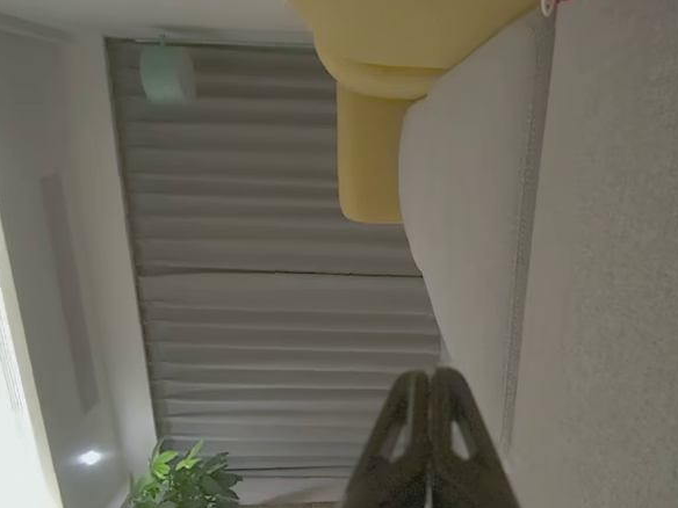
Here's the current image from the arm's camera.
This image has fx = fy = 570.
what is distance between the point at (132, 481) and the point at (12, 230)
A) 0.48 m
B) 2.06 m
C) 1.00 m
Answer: B
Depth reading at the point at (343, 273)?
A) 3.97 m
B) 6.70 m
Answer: A
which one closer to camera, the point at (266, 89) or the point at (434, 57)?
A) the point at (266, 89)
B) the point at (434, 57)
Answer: B
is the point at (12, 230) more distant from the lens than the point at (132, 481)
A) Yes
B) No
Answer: B
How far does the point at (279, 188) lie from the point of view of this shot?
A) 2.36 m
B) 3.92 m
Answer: B
